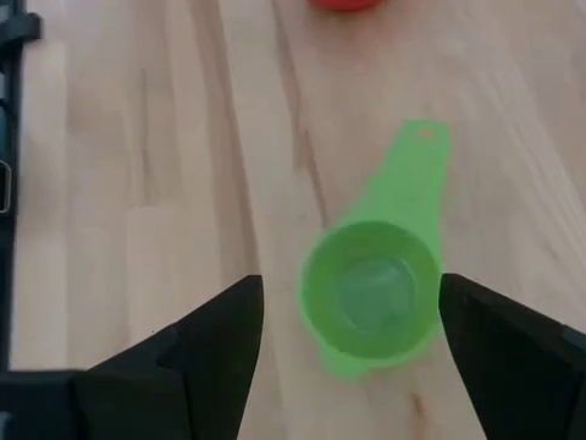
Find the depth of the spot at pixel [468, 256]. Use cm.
~21.5 cm
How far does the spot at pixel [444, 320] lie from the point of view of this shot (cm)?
~10.0 cm
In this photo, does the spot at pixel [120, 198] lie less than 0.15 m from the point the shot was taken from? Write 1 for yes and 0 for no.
0
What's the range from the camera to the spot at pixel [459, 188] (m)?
~0.226 m
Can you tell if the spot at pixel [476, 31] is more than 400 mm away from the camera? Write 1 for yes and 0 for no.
0
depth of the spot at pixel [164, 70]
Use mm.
~309 mm
